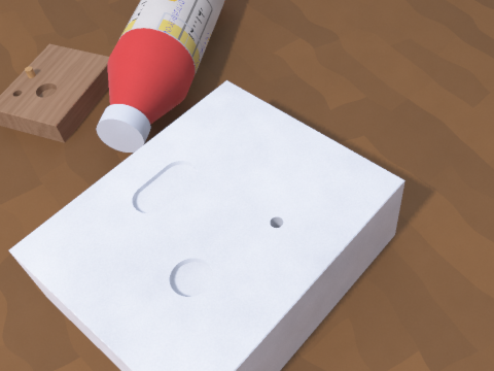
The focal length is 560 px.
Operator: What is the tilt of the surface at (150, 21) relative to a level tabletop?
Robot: 1 deg
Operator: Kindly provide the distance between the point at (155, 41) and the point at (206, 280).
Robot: 17.6 cm
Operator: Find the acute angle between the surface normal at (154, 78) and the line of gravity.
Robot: 47 deg
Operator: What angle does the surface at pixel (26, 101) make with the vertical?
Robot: 90 deg
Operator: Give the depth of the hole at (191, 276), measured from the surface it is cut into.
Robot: 0.4 cm
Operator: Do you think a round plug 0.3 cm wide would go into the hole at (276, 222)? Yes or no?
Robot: yes
